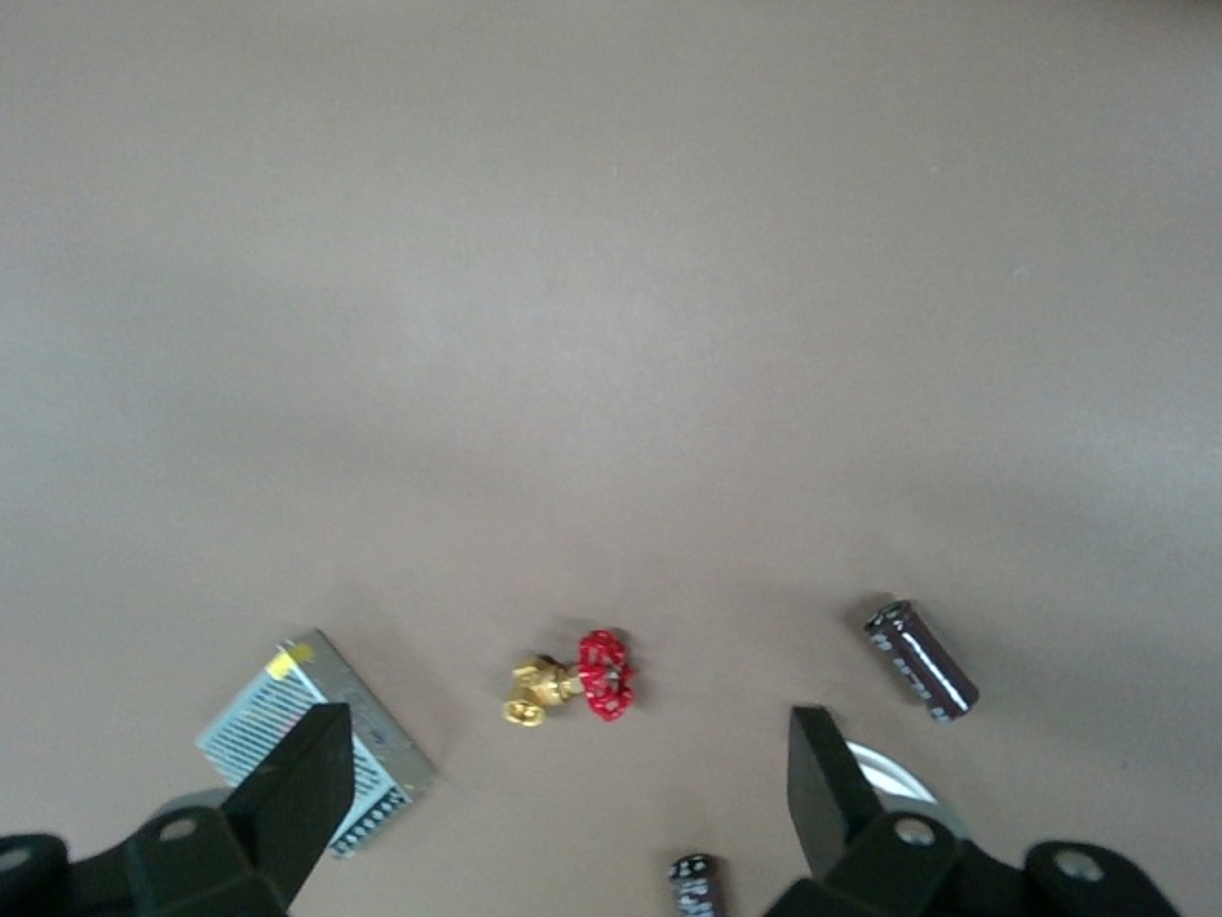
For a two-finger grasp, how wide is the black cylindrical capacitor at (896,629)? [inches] 1.0
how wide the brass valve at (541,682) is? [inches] 1.3
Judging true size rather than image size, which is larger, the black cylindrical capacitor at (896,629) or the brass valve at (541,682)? black cylindrical capacitor
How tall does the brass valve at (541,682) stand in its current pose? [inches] 1.5
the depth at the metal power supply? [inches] 18.2
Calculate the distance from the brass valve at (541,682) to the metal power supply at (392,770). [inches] 4.7
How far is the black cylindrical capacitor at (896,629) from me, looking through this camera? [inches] 15.5
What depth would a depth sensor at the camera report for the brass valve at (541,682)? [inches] 17.2
